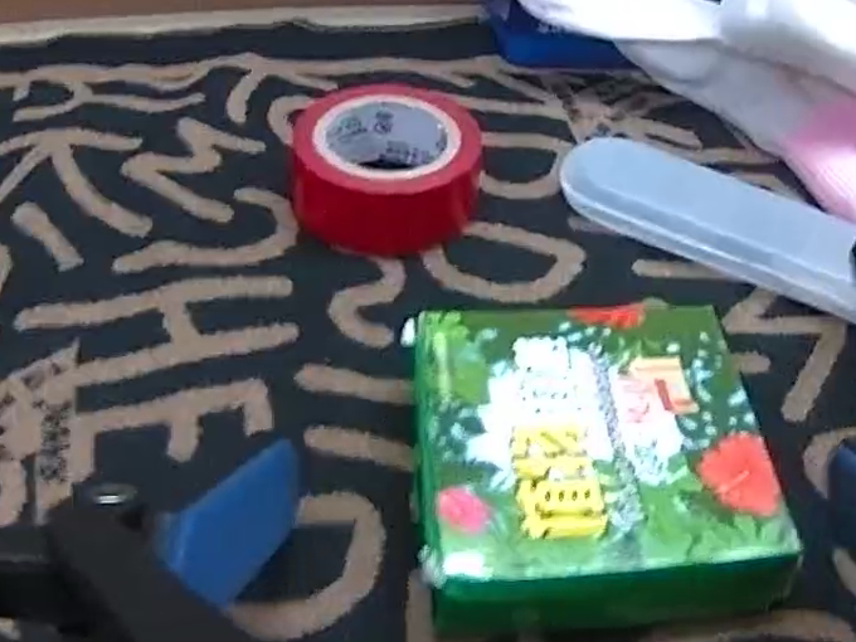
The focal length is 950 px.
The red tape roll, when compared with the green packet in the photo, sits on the left.
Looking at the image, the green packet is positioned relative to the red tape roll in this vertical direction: down.
